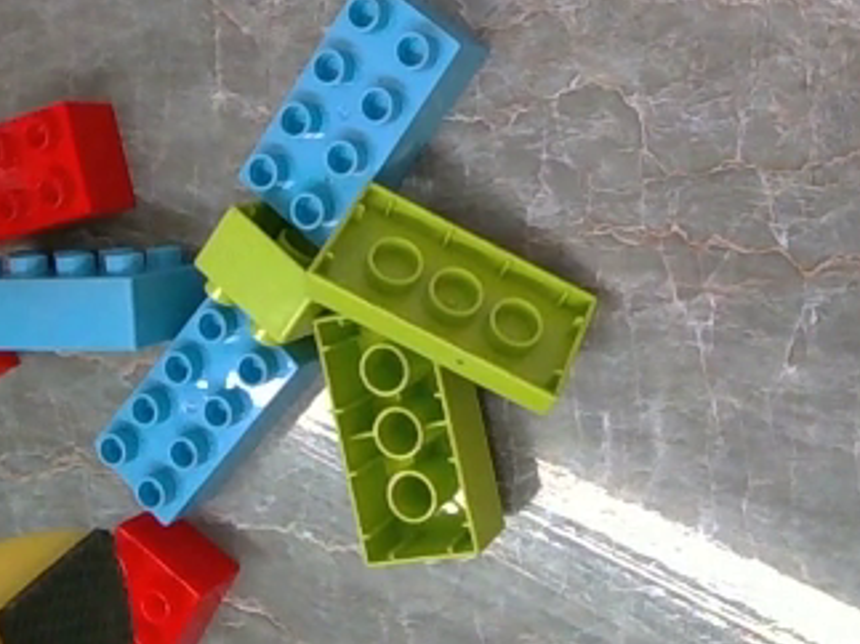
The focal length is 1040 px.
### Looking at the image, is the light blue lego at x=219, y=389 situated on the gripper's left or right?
Left, as far as I can tell.

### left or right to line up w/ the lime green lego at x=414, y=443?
Should be left.

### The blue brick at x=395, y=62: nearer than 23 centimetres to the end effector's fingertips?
yep

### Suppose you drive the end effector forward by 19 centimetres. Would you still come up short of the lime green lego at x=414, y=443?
nope

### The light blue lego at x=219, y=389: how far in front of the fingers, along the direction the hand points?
Something like 0.153 metres.

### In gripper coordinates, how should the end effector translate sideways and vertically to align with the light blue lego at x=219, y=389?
You'd move 0.092 metres to the left and 0.094 metres down.

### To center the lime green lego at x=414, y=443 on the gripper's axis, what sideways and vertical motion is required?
The in-plane displacement from the gripper axis to the lime green lego at x=414, y=443 amounts to 0.040 metres to the left and 0.100 metres down.

